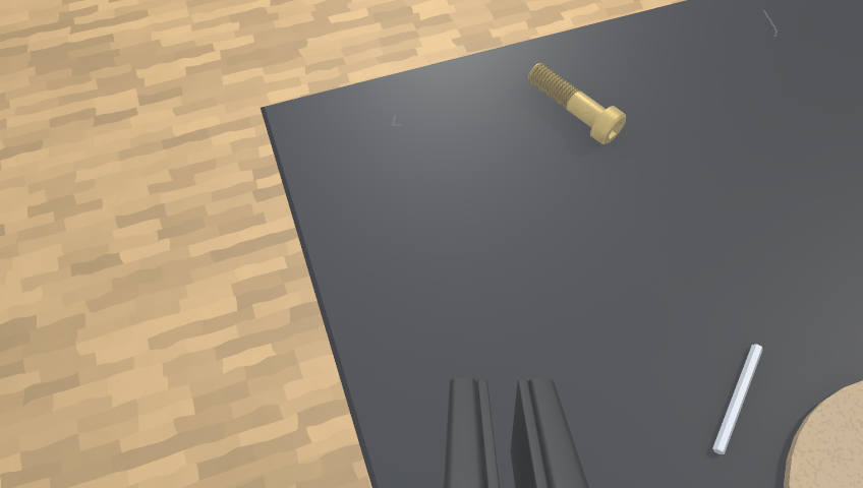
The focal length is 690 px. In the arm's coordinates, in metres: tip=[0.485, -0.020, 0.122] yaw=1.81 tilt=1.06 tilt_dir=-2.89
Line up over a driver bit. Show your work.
Driver bit: at (737, 400)
Spot straight below the gripper: below the picture
Gap right in the picture ≈ 0.091 m
Gap up in the picture ≈ 0.033 m
Picture right, in the arm's axes = (cos(yaw), sin(yaw)) = (cos(1.81), sin(1.81)) = (-0.237, 0.972)
Picture up, in the arm's axes = (-sin(yaw), cos(yaw)) = (-0.972, -0.237)
Move = gap right × picture right + gap up × picture up = 0.091 × (-0.237, 0.972) + 0.033 × (-0.972, -0.237) = (-0.054, 0.081) m
New position = tip + move = (0.485, -0.020) + (-0.054, 0.081) = (0.431, 0.061) m
Length of the move = √((-0.054)² + 0.081²) = 0.097 m
Lined up before moving (within 0.02 m)? 0.097 ≥ 0.02, so no
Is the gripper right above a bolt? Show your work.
Bolt: at (579, 104)
Spot straight below the gripper: below the picture
Gap right in the picture ≈ 0.049 m
Gap up in the picture ≈ 0.160 m
Picture right, in the arm's axes = (cos(yaw), sin(yaw)) = (cos(1.81), sin(1.81)) = (-0.237, 0.972)
Picture up, in the arm's axes = (-sin(yaw), cos(yaw)) = (-0.972, -0.237)
Move = gap right × picture right + gap up × picture up = 0.049 × (-0.237, 0.972) + 0.160 × (-0.972, -0.237) = (-0.167, 0.010) m
New position = tip + move = (0.485, -0.020) + (-0.167, 0.010) = (0.318, -0.010) m
Length of the move = √((-0.167)² + 0.010²) = 0.167 m
Lined up (within 0.02 m)? 0.167 ≥ 0.02, so no
